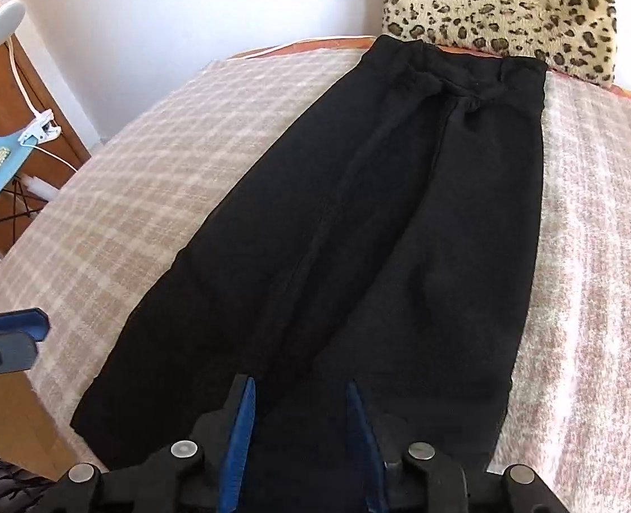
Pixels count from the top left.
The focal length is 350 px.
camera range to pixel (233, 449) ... 0.076m
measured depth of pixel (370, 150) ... 0.244m
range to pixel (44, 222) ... 0.368m
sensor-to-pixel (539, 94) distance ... 0.268m
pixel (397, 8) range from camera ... 0.430m
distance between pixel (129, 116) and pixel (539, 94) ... 1.382m
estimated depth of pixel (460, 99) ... 0.257m
